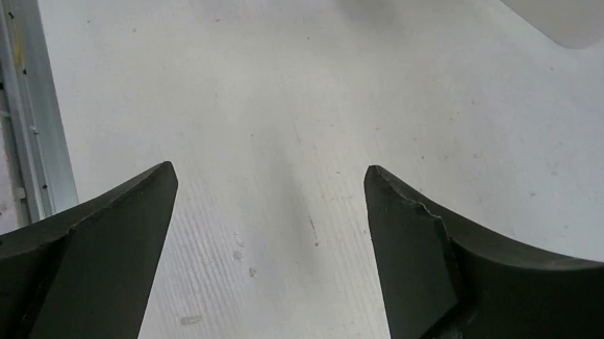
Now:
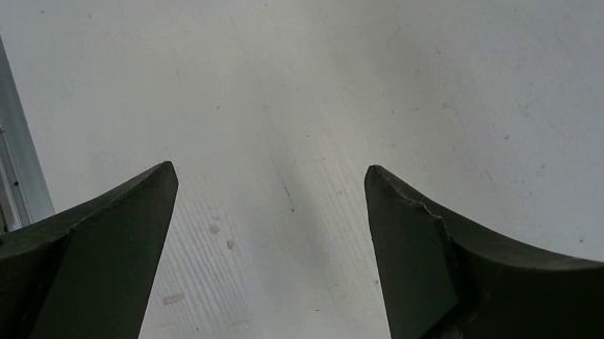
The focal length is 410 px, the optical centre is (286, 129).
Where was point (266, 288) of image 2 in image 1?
[283, 319]
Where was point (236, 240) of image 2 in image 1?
[259, 268]
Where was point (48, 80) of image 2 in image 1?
[87, 89]
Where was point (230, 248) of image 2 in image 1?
[252, 275]
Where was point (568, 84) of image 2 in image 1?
[597, 148]
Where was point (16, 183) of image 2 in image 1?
[44, 186]
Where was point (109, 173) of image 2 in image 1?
hidden
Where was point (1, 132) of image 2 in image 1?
[35, 134]
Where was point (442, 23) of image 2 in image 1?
[479, 74]
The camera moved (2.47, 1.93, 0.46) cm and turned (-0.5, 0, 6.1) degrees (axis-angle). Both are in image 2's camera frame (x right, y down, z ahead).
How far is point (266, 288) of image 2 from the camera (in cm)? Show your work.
In image 1: (283, 319)
Lens distortion: small
With the camera's turn undone = (283, 319) rotated by (0.5, 0, -6.1) degrees = (303, 314)
Shift in x = 303 - 266 = 37 px
Pixels from centre = 303 - 286 = 17 px
Depth = (focal length * move right - pixels from centre * move ahead) / shift = (410 * 2.47 - 17 * 0.46) / 37 = (1012.7 - 7.82) / 37 = 1004.88 / 37 = 27.2 cm
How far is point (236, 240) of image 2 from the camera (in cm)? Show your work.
In image 1: (259, 268)
Lens distortion: small
With the camera's turn undone = (259, 268) rotated by (0.5, 0, -6.1) degrees = (274, 266)
Shift in x = 274 - 236 = 38 px
Pixels from centre = 274 - 286 = -12 px
Depth = (focal length * move right - pixels from centre * move ahead) / shift = (410 * 2.47 - (-12) * 0.46) / 38 = (1012.7 - (-5.52)) / 38 = 1018.22 / 38 = 26.8 cm
